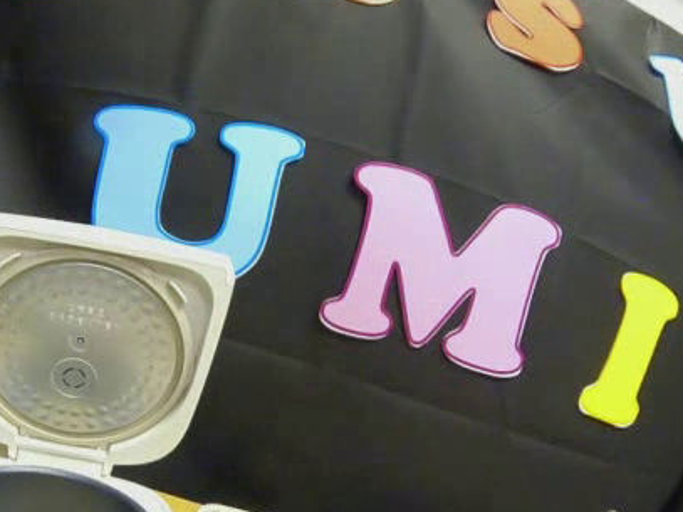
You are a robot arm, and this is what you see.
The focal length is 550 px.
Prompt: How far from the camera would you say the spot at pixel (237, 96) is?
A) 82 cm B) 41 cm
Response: A

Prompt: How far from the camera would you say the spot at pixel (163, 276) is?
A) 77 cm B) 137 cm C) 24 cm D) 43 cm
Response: D

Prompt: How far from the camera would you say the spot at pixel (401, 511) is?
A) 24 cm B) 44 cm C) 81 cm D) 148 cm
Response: C

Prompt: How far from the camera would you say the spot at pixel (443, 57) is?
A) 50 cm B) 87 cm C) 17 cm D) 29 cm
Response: B

